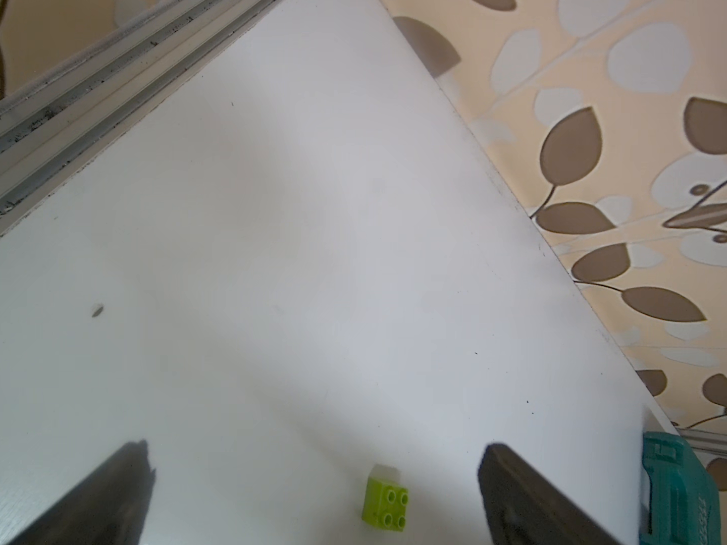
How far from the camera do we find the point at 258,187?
279 millimetres

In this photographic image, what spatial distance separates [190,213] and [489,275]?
0.383 m

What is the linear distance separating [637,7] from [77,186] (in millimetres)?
546

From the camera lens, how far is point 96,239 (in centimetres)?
19.7

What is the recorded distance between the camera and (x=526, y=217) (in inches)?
22.61

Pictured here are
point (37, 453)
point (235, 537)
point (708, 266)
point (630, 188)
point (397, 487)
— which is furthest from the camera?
point (708, 266)

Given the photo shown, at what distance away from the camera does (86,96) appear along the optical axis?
234 millimetres

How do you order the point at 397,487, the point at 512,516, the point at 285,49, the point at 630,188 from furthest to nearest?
the point at 630,188 → the point at 285,49 → the point at 397,487 → the point at 512,516

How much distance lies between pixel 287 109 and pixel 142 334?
0.225m

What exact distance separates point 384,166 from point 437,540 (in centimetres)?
36.0

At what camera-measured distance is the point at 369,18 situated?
41.3 cm

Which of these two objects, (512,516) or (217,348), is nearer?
(512,516)

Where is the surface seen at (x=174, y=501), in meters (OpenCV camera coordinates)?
(-0.122, 0.138, 0.204)

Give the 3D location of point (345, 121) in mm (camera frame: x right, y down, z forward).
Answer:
(-22, -151, 360)

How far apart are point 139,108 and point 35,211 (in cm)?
10.2

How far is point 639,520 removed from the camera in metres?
0.631

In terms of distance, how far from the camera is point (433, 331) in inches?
15.36

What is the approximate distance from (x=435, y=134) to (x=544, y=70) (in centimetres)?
15.1

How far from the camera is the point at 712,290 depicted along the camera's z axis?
59.3cm

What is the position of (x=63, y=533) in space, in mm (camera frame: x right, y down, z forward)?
(-56, 46, 57)

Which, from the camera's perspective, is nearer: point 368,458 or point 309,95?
point 368,458

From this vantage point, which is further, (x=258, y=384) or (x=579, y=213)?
(x=579, y=213)

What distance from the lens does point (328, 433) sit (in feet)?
0.934
